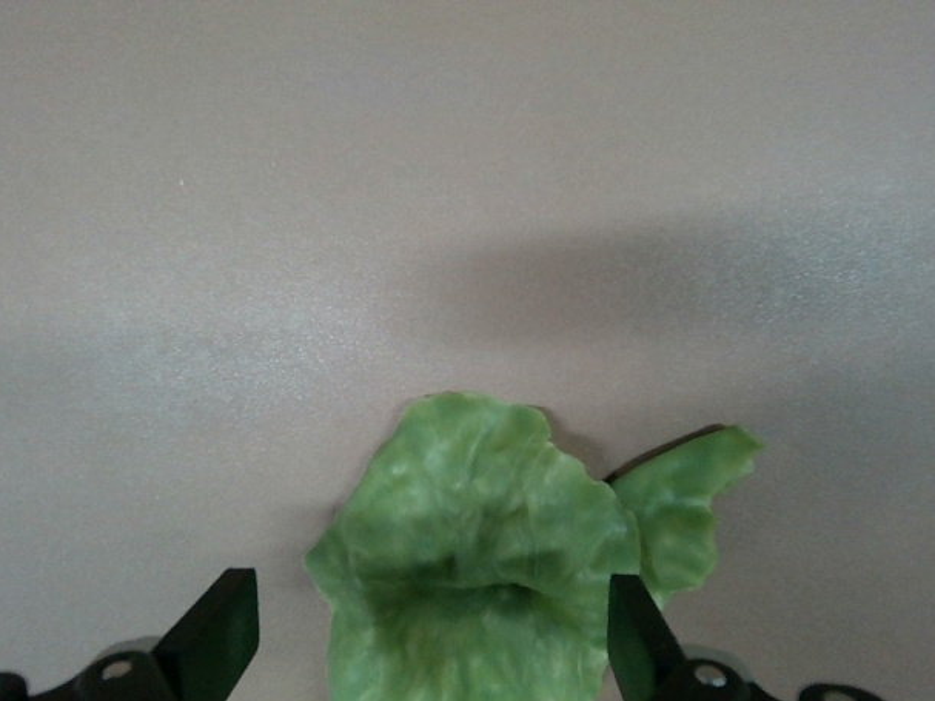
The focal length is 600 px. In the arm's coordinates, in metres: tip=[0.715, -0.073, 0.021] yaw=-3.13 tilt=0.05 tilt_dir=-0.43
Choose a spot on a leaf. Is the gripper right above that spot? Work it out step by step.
Leaf: pixel (482, 586)
Spot straight below the gripper: (437, 589)
Error right in the image ≈ 0.014 m
Error up in the image ≈ 0.001 m
Image right, in the arm's axes = (cos(yaw), sin(yaw)) = (cos(-3.13), sin(-3.13)) = (-1.000, -0.012)
Image up, in the arm's axes = (-sin(yaw), cos(yaw)) = (0.012, -1.000)
Move = error right * image right + error up * image up = 0.014 * (-1.000, -0.012) + 0.001 * (0.012, -1.000) = (-0.014, -0.001) m
Target = tip + move = (0.715, -0.073) + (-0.014, -0.001) = (0.701, -0.074) m
Distance to move = sqrt((-0.014)^2 + (-0.001)^2) = 0.014 m
Lined up (within 0.02 m)? 0.014 < 0.02, so yes
